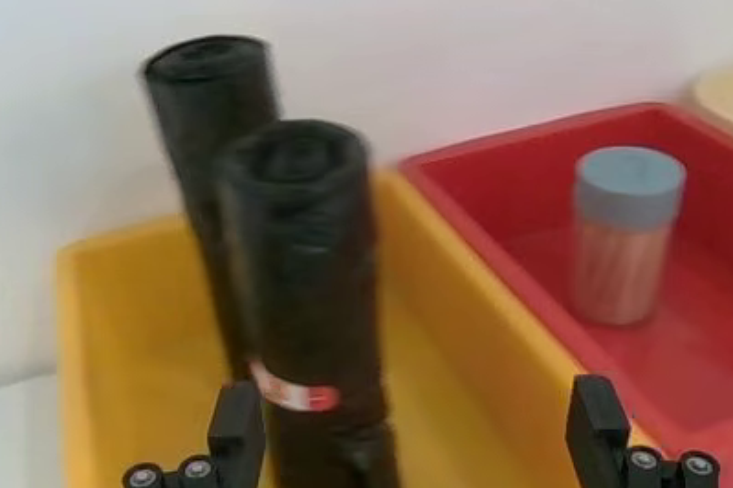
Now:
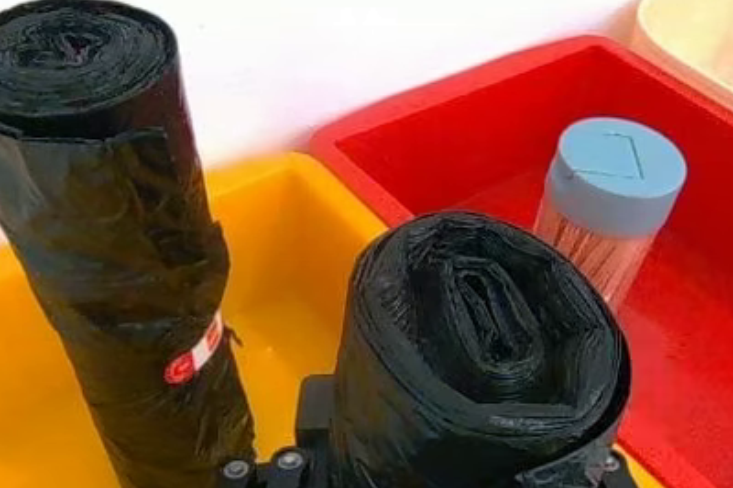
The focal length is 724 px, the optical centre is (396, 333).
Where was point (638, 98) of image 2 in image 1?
[689, 148]
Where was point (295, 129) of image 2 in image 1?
[394, 155]
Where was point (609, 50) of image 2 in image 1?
[666, 112]
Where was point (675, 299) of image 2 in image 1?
[711, 309]
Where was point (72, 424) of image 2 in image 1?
[212, 346]
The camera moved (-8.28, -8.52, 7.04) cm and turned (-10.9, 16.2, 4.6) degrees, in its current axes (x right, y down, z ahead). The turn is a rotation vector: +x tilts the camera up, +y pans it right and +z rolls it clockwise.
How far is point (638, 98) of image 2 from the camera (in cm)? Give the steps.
In image 1: (689, 148)
Lens distortion: small
Without the rotation = (689, 148) rotated by (10.9, -16.2, -4.6) degrees = (461, -5)
Shift in x = 461 - 638 = -177 px
Pixels from centre = 461 - 396 = 65 px
Depth = (focal length × move right - pixels from centre × move ahead) / shift = (724 × (-8.28) - 65 × 7.04) / (-177) = (-5994.72 - 457.6) / (-177) = -6452.32 / (-177) = 36.5 cm
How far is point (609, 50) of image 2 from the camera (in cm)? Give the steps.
In image 1: (666, 112)
Lens distortion: small
Without the rotation = (666, 112) rotated by (10.9, -16.2, -4.6) degrees = (438, -45)
Shift in x = 438 - 609 = -171 px
Pixels from centre = 438 - 396 = 42 px
Depth = (focal length × move right - pixels from centre × move ahead) / shift = (724 × (-8.28) - 42 × 7.04) / (-171) = (-5994.72 - 295.68) / (-171) = -6290.4 / (-171) = 36.8 cm
